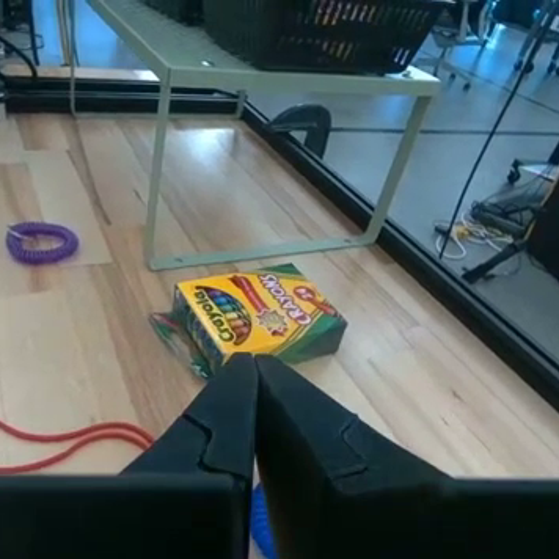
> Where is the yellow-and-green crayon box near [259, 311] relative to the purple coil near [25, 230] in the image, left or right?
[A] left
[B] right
B
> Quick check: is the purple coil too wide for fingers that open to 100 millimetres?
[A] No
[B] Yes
A
